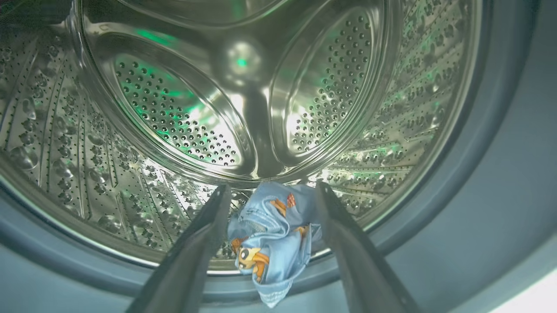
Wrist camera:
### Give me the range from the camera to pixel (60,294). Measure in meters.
0.129

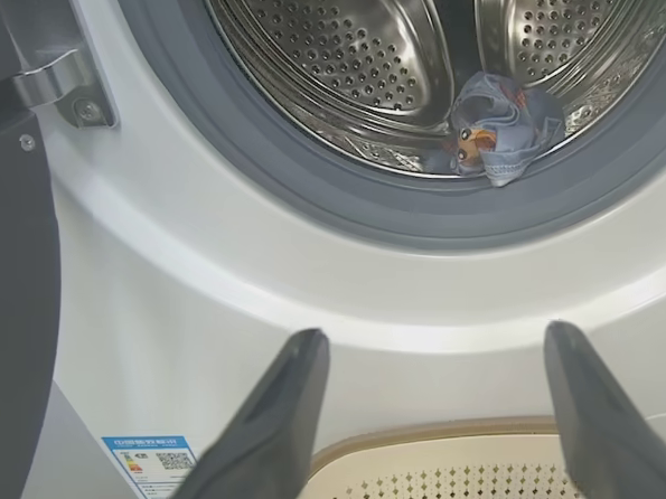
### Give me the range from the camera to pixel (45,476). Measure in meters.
0.621

